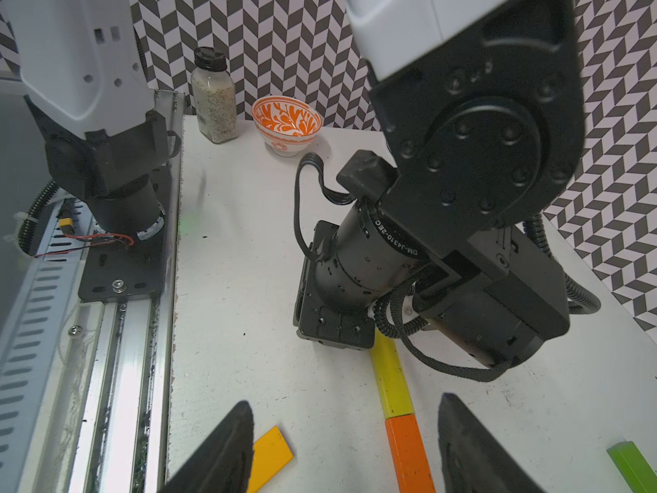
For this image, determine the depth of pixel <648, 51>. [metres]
0.463m
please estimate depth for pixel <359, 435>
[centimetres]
26.6cm
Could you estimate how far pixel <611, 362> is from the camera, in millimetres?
407mm
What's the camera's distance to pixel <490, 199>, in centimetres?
10.4cm
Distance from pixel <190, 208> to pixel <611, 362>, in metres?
0.642m
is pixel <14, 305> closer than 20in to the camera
yes
